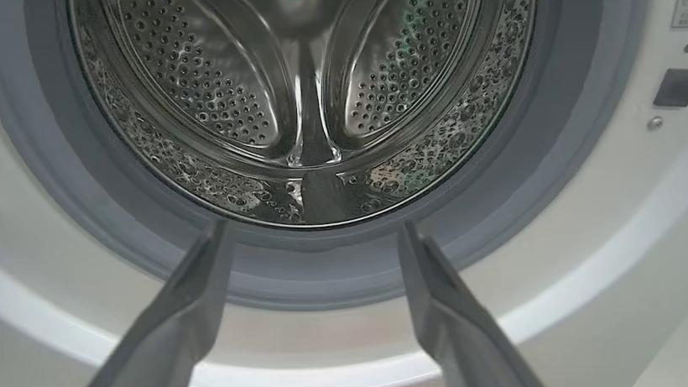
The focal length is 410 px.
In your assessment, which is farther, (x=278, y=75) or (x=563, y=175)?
(x=278, y=75)

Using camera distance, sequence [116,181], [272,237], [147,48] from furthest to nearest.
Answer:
[147,48] > [272,237] > [116,181]

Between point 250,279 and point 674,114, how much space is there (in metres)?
0.272

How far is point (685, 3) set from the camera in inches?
8.10

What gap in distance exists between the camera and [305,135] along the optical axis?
59.8 cm

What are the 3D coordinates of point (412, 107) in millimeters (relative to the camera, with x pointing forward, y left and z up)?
(535, -88, 110)

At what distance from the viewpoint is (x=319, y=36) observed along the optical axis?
523 millimetres

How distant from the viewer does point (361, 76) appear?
0.544 metres

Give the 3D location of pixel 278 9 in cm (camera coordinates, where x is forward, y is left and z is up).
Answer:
(50.6, 8.1, 22.7)

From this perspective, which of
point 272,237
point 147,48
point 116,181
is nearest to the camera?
point 116,181

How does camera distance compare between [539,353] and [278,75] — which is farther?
[278,75]

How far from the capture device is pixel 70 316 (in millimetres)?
258

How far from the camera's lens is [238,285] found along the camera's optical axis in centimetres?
26.6

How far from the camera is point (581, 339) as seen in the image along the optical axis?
31.4 centimetres

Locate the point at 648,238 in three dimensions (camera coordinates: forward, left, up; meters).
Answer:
(0.269, -0.196, -0.029)

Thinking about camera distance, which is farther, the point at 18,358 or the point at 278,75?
the point at 278,75

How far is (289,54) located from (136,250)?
14.54 inches

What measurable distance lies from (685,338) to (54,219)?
88.2 centimetres

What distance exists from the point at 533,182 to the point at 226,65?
17.00 inches

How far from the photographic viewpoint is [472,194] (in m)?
0.279

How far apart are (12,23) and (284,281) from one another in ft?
0.656

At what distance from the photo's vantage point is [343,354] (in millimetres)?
313

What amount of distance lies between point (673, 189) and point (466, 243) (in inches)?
5.13
